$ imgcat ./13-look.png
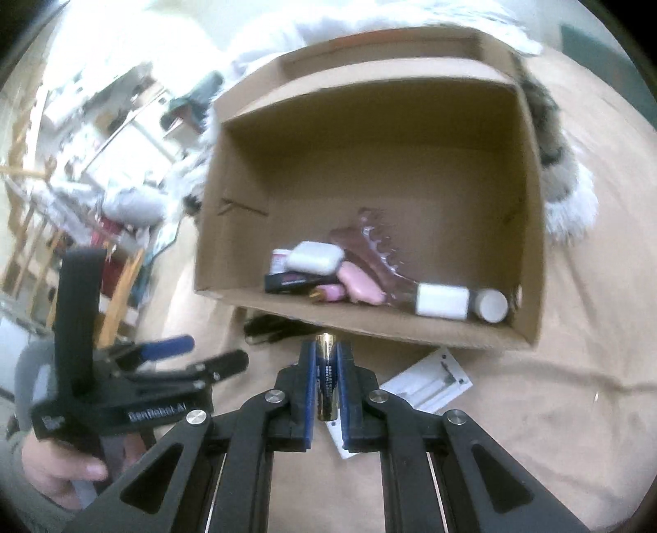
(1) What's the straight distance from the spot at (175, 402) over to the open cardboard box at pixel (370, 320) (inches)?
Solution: 5.5
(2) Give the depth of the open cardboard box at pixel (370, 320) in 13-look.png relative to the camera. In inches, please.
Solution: 7.1
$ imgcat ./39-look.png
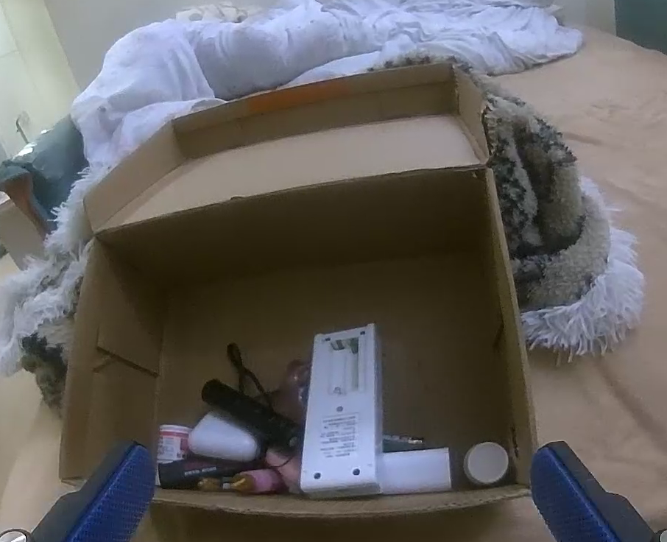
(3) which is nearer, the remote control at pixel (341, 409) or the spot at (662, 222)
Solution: remote control at pixel (341, 409)
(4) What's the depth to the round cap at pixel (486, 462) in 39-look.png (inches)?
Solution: 9.1
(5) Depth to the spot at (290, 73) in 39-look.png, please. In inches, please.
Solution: 36.5
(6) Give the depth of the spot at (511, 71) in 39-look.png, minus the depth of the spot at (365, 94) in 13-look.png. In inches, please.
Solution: 31.9
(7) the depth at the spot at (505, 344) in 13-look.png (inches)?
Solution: 4.7
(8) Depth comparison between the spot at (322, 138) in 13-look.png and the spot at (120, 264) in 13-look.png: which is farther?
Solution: spot at (120, 264) in 13-look.png
